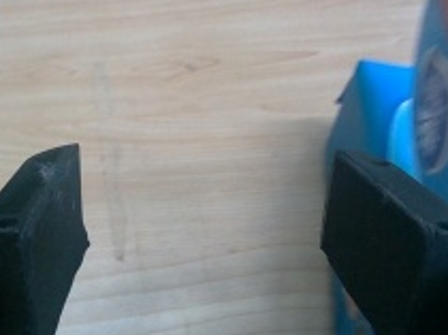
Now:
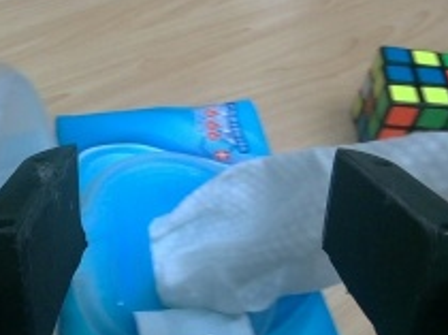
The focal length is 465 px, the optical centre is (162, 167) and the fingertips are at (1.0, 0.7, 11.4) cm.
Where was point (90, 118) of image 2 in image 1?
[393, 70]
